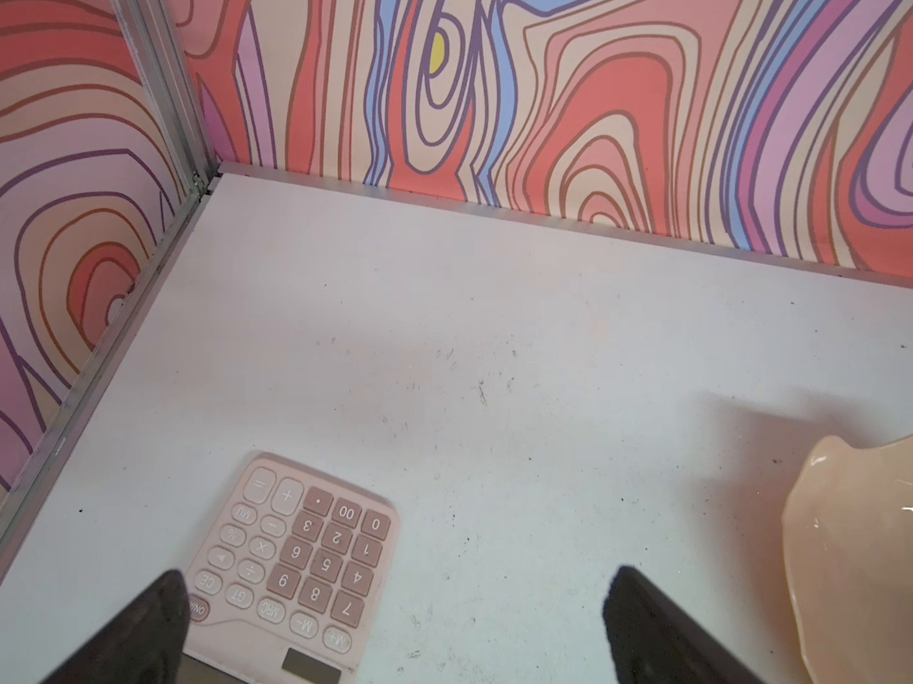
[request] In which direction, left or right, would the pink calculator seen at (288, 568) travel across the frame if it were taken away from the middle?
(A) right (B) left
[reply] B
[request] Is the pink calculator seen at (288, 568) inside a full-height crop that spans from the image's right edge to the gripper?
(A) no (B) yes
[reply] A
